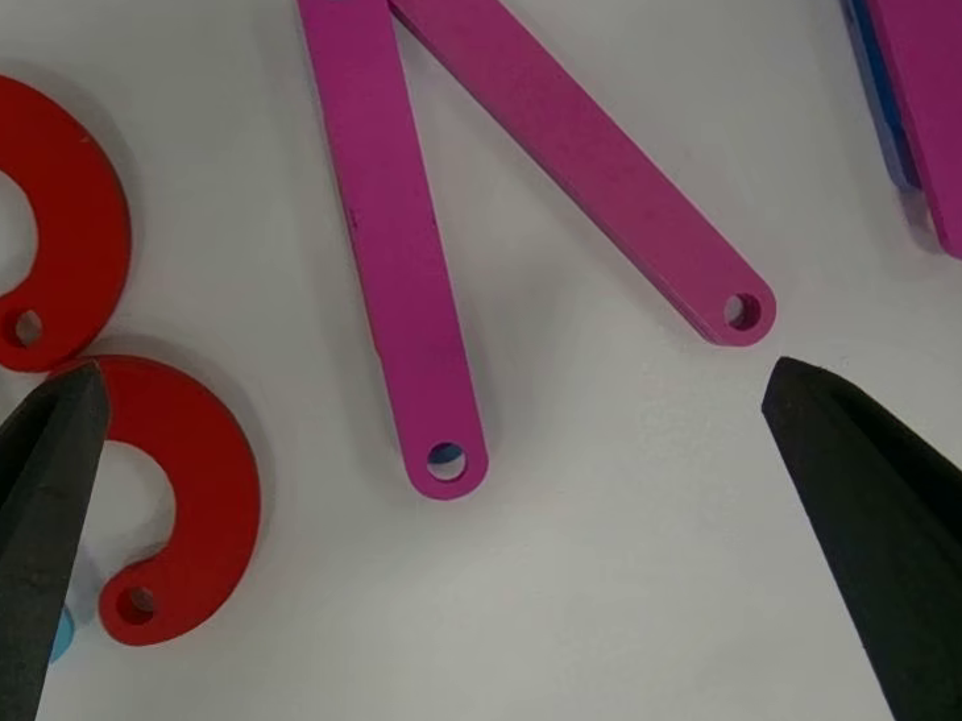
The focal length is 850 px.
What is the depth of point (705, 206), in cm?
20.9
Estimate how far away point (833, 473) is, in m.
0.103
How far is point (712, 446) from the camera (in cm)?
21.5
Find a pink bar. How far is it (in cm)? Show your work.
Position in the image: (347, 30)
Edges: (349, 232), (433, 214)
Size in pixels = sqrt((433 - 349)**2 + (232 - 214)**2) = 86 px
Physical size ~ 2.0 cm
Depth = focal length * physical size / size in pixels = 850 * 2.0 / 86 = 19.8 cm
